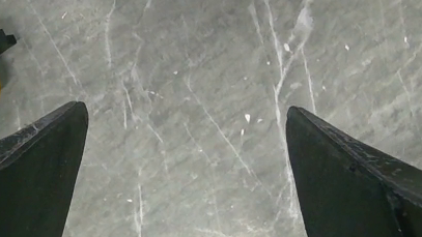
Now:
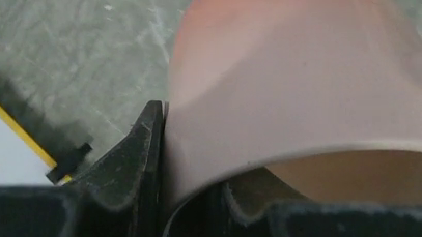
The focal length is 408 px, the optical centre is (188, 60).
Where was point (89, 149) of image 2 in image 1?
[13, 43]
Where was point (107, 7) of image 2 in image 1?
out of view
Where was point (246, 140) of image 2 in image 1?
moved
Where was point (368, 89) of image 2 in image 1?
out of view
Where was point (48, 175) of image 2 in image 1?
out of view
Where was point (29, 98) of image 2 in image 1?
out of view
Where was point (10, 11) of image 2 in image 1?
out of view
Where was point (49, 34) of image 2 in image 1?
out of view
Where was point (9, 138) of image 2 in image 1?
out of view
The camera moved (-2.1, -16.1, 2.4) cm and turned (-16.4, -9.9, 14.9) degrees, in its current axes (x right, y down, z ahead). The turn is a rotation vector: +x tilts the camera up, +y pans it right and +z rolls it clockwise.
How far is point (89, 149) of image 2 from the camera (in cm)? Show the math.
Same point in image 1: (13, 43)
Lens distortion: small
Without the rotation = (13, 43) rotated by (16.4, 9.9, -14.9) degrees = (73, -36)
Shift in y = -36 - 149 = -185 px
Pixels from centre = -36 - 60 = -96 px
Depth = (focal length * move down - pixels from centre * move ahead) / shift = (408 * (-16.1) - (-96) * 2.4) / (-185) = (-6568.8 - (-230.4)) / (-185) = -6338.4 / (-185) = 34.3 cm
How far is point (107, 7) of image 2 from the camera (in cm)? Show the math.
Same point in image 1: out of view, so can't triangulate
Depth ~ 30.4 cm
